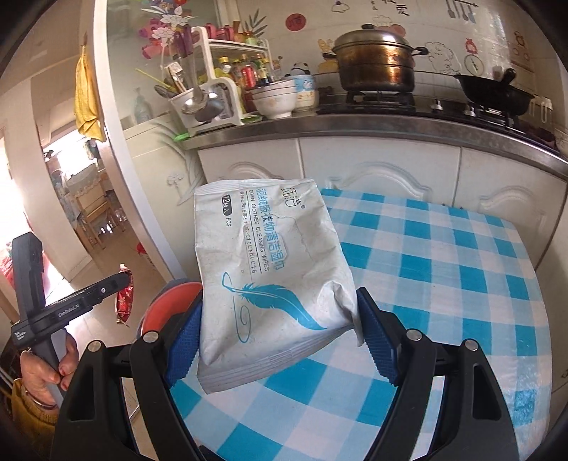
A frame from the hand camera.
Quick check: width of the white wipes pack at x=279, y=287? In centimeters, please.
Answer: about 7.5 centimeters
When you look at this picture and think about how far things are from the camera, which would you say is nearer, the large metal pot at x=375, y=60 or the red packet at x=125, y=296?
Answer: the red packet
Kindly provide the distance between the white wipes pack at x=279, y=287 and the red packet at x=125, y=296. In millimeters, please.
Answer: about 220 millimeters
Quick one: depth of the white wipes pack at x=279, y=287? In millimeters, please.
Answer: about 101 millimeters
